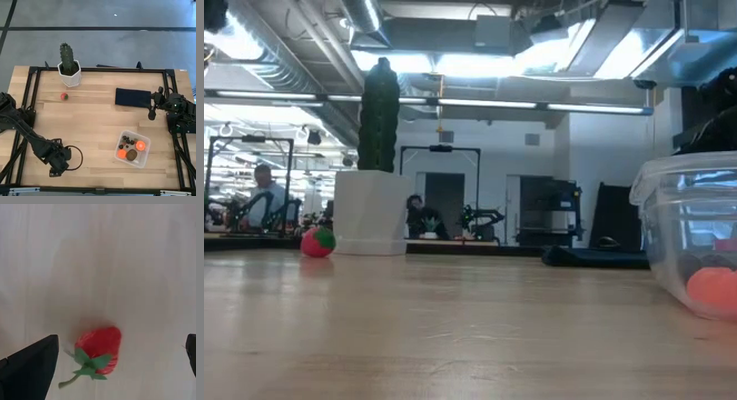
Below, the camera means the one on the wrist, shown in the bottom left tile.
Distance of the green stalk seen at (81,357) from the gripper fingertips in meters?
=> 0.031 meters.
